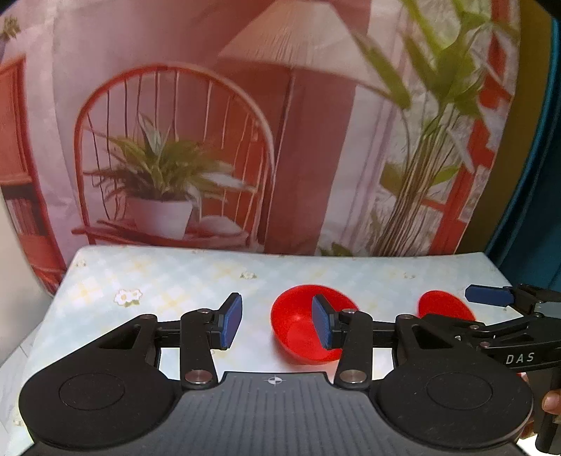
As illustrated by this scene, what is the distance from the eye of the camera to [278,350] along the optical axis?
12.27 inches

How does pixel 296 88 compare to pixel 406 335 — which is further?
pixel 296 88

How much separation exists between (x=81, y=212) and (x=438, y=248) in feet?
2.808

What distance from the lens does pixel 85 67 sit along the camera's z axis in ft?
0.986

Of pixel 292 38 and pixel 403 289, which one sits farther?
pixel 403 289

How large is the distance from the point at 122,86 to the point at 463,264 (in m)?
0.812

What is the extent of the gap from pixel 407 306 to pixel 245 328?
0.891 ft

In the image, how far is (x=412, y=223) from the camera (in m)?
0.529

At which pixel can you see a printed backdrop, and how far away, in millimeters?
(245,122), 402 millimeters

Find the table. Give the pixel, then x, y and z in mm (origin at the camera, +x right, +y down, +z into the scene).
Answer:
[168,280], at (-167, 69, 384)

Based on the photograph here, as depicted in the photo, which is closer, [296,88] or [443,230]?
[296,88]

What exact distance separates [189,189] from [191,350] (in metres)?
0.430

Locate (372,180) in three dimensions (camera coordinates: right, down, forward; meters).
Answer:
(0.187, -0.108, 0.475)

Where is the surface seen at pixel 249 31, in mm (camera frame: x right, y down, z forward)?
(-39, -315, 310)

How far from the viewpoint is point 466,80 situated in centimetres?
34.0

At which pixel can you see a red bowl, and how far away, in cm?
(301, 330), 33.3 cm

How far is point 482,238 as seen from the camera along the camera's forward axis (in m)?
0.616

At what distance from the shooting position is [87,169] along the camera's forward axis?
1.372 ft

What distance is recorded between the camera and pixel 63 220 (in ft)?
1.566

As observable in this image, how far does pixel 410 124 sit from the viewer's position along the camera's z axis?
1.334ft
